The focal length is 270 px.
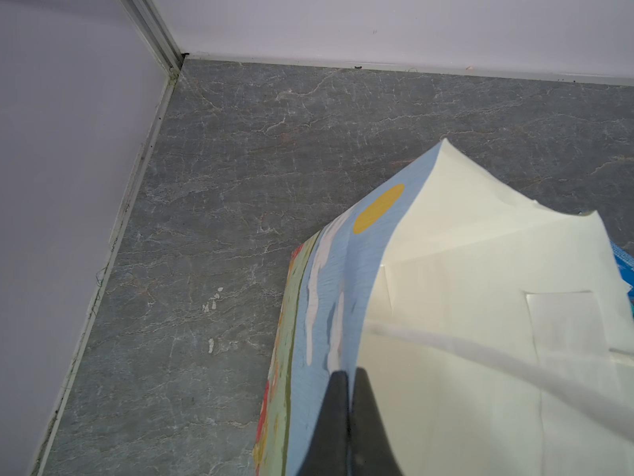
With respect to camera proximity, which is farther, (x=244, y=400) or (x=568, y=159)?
(x=568, y=159)

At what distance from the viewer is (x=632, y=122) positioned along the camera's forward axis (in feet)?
1.355

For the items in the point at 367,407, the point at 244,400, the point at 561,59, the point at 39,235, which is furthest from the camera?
the point at 561,59

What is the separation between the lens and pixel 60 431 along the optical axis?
0.357m

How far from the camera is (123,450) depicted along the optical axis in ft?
1.121

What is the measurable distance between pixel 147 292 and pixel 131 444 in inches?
6.64

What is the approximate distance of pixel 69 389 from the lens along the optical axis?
369 mm

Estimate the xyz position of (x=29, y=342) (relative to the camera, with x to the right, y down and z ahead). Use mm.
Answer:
(-353, 121, 368)

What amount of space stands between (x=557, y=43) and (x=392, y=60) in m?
0.287

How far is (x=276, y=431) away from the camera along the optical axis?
0.153m

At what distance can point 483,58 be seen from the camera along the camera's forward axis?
46.8 centimetres

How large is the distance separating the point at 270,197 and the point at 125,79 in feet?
1.033

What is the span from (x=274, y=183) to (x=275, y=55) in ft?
0.874

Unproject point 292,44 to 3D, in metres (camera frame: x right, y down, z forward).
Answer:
(-0.045, -0.346, 0.514)

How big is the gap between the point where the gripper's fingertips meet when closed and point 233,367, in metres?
0.303

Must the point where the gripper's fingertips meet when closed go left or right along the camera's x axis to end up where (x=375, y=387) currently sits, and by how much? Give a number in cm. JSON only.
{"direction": "right", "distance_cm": 3.7}

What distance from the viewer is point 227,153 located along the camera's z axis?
459mm

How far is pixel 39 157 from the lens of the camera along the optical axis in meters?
0.364

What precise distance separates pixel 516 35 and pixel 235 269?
594 mm

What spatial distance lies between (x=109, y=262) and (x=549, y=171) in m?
0.689

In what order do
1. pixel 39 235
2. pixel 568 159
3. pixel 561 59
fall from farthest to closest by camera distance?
pixel 561 59
pixel 568 159
pixel 39 235

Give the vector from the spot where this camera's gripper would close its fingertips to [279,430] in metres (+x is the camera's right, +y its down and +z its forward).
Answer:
(-0.028, 0.046, 0.049)

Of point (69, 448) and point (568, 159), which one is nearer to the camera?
point (69, 448)

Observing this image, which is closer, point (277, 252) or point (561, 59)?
point (277, 252)

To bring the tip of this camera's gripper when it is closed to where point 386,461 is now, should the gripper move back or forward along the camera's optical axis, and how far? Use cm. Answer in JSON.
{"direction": "back", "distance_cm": 3.6}

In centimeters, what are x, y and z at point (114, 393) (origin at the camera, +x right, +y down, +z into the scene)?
(-25.1, 18.2, 36.2)

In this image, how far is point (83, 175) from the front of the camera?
417mm
